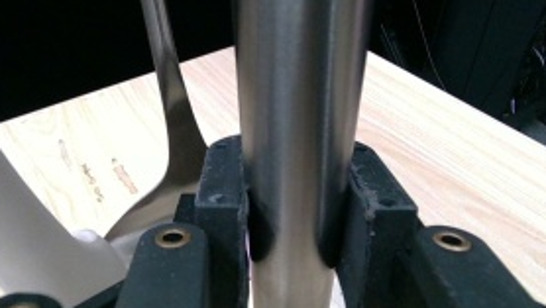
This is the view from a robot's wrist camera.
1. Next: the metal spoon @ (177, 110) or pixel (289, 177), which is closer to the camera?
pixel (289, 177)
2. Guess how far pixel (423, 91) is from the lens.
44.0cm
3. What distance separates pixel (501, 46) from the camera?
117.1cm
